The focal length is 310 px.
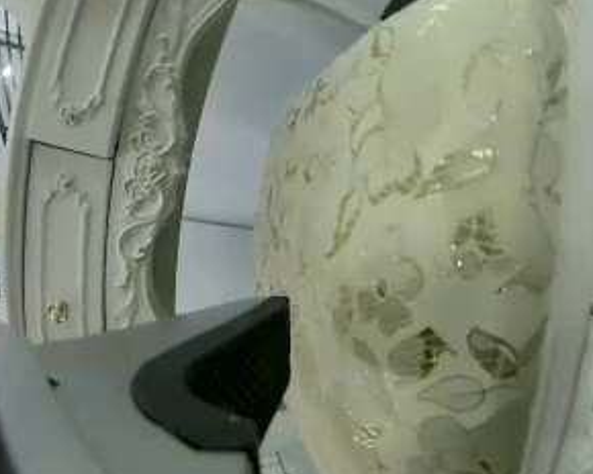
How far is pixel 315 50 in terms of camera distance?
3.304 ft

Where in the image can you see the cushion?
(434, 250)

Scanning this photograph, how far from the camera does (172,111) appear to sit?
416mm

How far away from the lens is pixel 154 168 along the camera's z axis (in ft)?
1.42

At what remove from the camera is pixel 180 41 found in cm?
38.3
